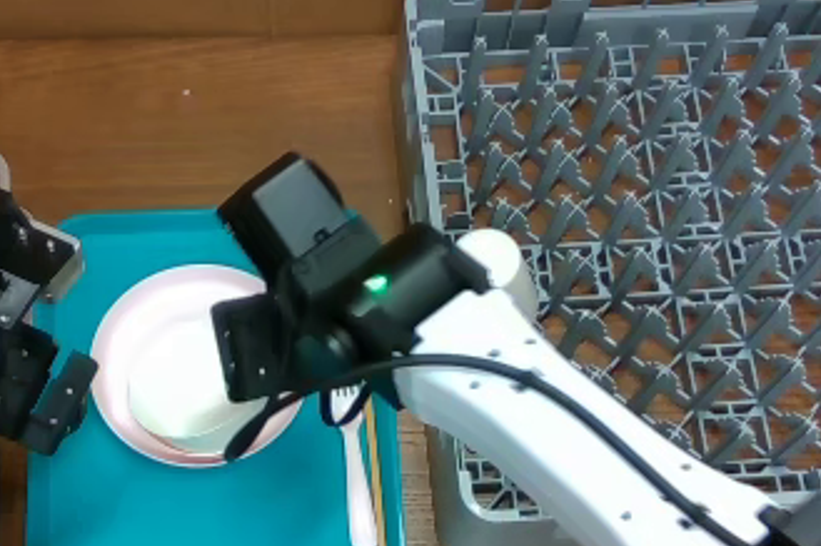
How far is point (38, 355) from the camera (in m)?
0.678
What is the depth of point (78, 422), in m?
0.754
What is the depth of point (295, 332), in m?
0.677
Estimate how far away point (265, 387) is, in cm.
72.6
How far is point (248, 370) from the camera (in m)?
0.724
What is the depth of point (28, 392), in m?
0.674
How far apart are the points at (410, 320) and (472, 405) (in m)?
0.053
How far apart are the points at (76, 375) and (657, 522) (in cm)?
37.3
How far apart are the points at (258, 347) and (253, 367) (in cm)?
1.3
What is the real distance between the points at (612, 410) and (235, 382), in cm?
30.6
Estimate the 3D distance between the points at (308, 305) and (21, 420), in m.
0.185
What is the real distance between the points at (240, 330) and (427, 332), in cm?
21.0
